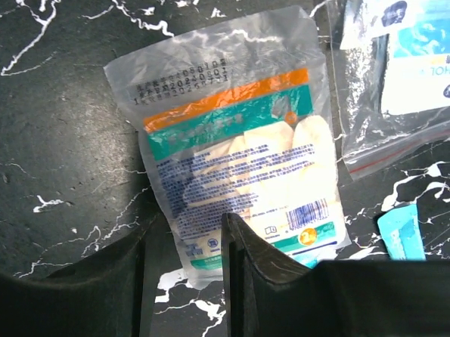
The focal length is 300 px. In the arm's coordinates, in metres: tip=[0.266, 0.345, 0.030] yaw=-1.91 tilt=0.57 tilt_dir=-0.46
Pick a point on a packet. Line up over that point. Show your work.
Packet: pixel (225, 100)
Where the gripper would land: (192, 216)
Gap right in the picture ≈ 0.016 m
Gap up in the picture ≈ 0.057 m
Picture right, in the arm's axes = (cos(yaw), sin(yaw)) = (cos(-1.91), sin(-1.91)) = (-0.333, -0.943)
Picture up, in the arm's axes = (-sin(yaw), cos(yaw)) = (0.943, -0.333)
Move = gap right × picture right + gap up × picture up = 0.016 × (-0.333, -0.943) + 0.057 × (0.943, -0.333) = (0.048, -0.034) m
New position = tip + move = (0.266, 0.345) + (0.048, -0.034) = (0.314, 0.311) m
Length of the move = √(0.048² + (-0.034)²) = 0.059 m
Lined up already (within 0.02 m)? 0.059 ≥ 0.02, so no
